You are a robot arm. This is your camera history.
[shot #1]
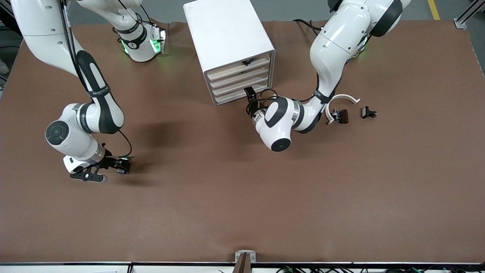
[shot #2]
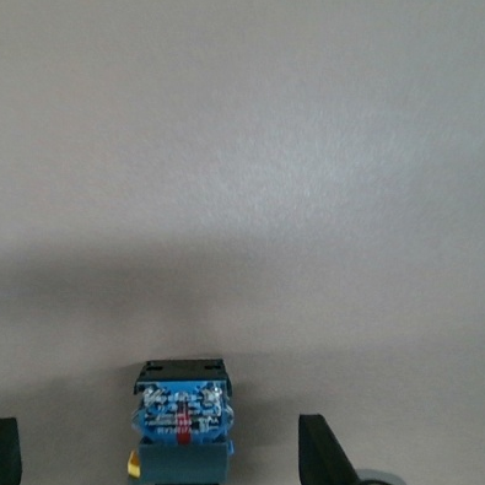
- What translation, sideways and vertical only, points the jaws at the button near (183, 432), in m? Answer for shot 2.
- right: 0.008 m, down: 0.005 m
